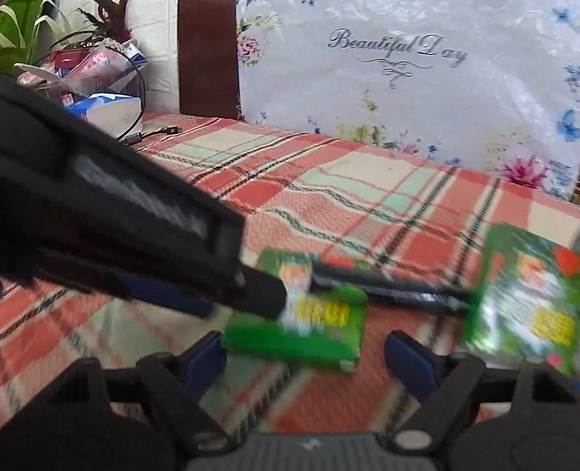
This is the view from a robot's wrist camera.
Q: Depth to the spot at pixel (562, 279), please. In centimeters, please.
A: 11.7 centimeters
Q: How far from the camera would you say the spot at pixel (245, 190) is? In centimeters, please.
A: 28.3 centimeters
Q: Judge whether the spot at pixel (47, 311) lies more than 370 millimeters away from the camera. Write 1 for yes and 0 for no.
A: 0
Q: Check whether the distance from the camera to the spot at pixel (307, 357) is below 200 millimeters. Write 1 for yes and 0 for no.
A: 1
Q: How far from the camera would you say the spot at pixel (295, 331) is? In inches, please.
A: 5.3 inches
